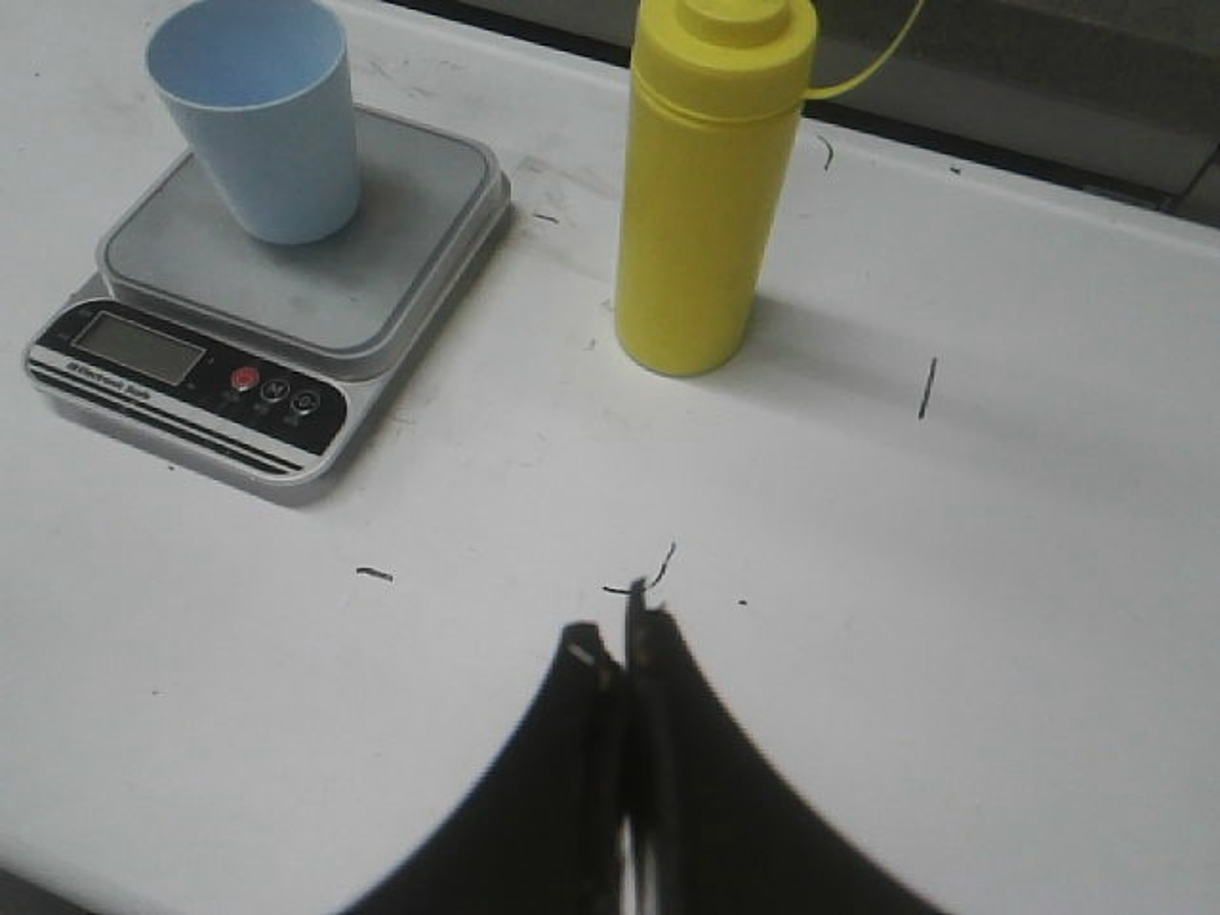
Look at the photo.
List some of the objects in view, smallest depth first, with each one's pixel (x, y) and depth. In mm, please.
- yellow bottle: [719, 86], 309 mm
- light blue cup: [258, 90], 402 mm
- digital kitchen scale: [204, 344], 410 mm

